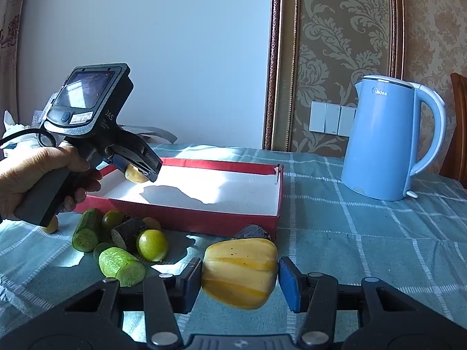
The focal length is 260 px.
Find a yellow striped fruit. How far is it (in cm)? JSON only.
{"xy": [239, 269], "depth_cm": 12.5}
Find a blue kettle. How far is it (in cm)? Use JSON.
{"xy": [380, 165], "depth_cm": 42.3}
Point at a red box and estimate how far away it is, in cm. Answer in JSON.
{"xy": [217, 197], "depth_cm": 40.2}
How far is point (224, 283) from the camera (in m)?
0.124
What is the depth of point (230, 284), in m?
0.123
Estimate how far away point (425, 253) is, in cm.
27.8
